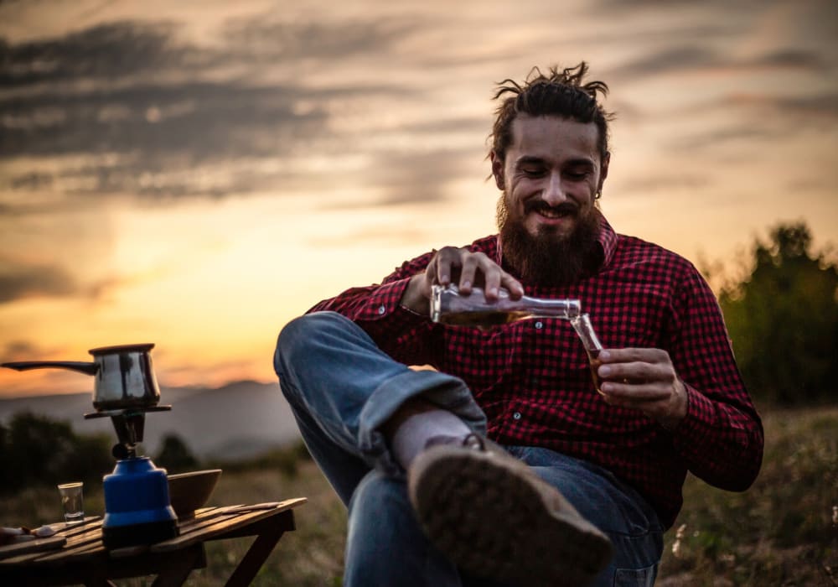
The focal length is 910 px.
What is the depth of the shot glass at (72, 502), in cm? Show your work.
Edges: (70, 482), (77, 521)
True span: about 13.6 cm
Span in pixels = sqrt((77 - 70)^2 + (521 - 482)^2) = 40 px
Distance = focal length * true span / span in pixels = 910 * 13.6 / 40 = 309.4 cm
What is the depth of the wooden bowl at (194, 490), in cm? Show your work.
Edges: (168, 475), (220, 475)
True span: about 16.6 cm
Span in pixels = 220 - 168 = 52 px
Distance = focal length * true span / span in pixels = 910 * 16.6 / 52 = 290.5 cm
